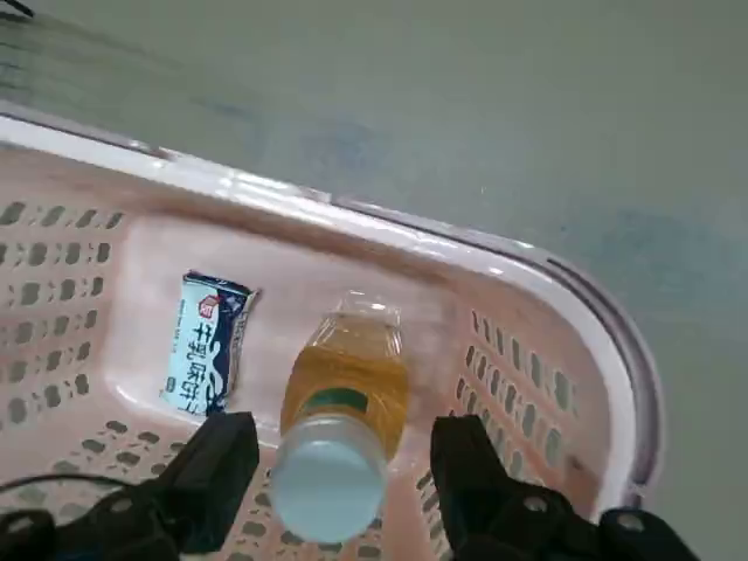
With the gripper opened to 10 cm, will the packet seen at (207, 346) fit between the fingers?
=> yes
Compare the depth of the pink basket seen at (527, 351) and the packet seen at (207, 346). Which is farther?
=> the packet
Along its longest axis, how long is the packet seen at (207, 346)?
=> roughly 8.8 cm
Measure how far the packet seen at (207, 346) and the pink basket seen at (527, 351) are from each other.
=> roughly 19.5 cm
